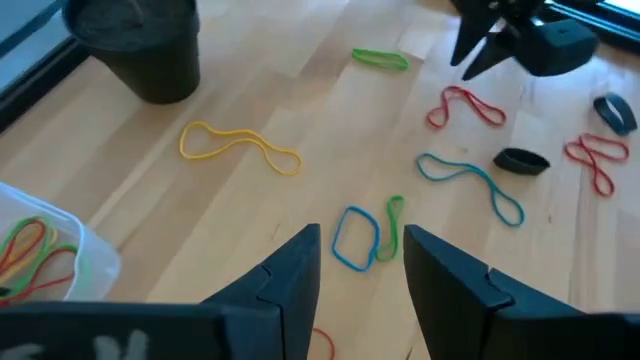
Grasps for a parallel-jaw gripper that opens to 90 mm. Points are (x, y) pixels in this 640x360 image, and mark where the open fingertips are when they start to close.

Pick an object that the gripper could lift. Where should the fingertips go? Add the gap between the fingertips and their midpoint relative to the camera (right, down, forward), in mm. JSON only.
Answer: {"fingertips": [[508, 140], [543, 188]], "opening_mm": 72, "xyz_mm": [248, -24, 394]}

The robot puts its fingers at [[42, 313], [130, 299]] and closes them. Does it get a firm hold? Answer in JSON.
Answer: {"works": false, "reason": "misses"}

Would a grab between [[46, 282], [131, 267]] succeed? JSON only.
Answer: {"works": true}

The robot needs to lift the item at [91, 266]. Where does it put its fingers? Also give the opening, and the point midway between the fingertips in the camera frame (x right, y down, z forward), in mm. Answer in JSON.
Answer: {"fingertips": [[58, 269], [129, 253]], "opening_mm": 52, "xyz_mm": [-182, 62, 255]}

